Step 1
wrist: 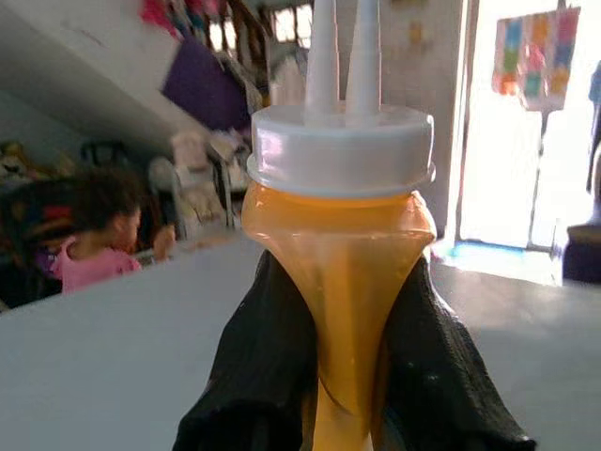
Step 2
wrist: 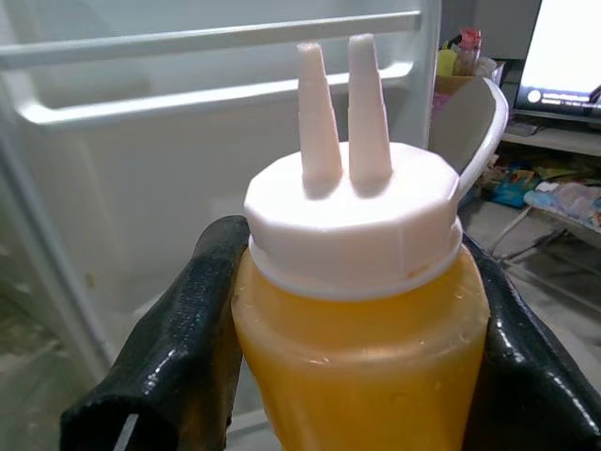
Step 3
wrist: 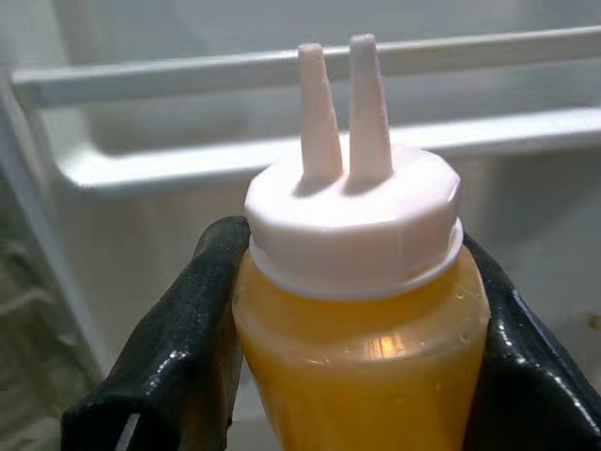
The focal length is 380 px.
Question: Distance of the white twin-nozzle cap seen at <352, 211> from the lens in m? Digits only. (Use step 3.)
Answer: 0.055

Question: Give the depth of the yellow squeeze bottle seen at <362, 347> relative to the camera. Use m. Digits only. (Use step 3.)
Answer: 0.054

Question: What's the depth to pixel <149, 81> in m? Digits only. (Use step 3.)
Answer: 0.166

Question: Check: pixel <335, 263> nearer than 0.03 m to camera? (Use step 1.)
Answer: no

